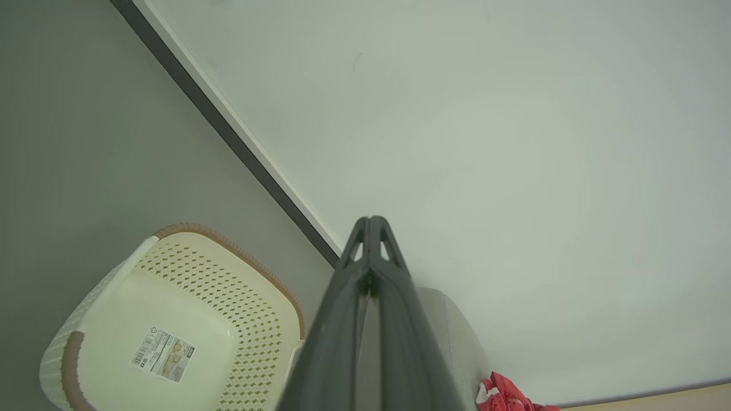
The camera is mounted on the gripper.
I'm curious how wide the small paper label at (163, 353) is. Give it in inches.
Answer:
It's about 3.0 in across.
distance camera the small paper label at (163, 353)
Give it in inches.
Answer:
The small paper label at (163, 353) sits about 15.8 in away.
